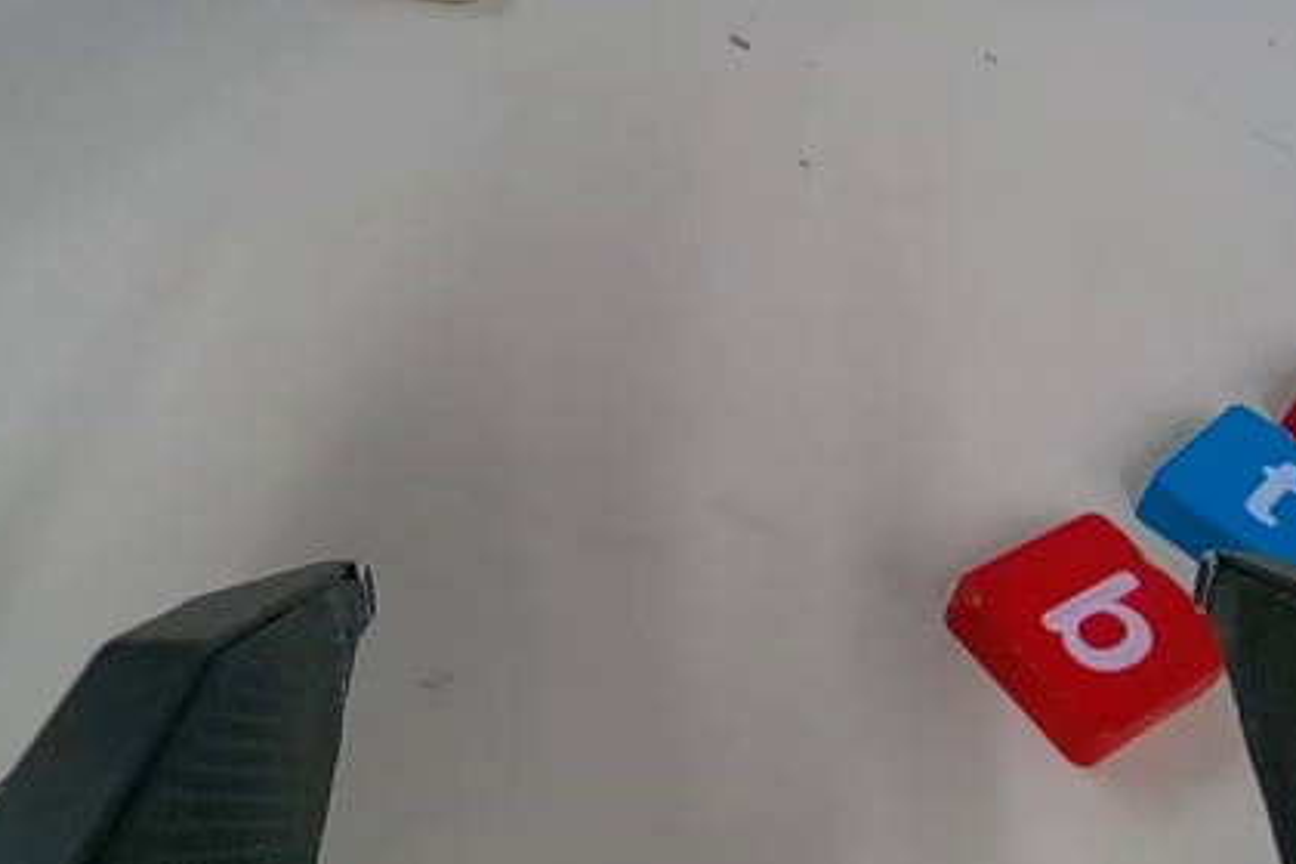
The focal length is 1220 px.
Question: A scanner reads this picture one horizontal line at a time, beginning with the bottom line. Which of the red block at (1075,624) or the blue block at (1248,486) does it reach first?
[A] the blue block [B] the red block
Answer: B

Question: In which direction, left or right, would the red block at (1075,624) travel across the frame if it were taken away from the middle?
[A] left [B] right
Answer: B

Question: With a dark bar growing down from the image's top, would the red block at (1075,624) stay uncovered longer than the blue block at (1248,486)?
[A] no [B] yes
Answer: B

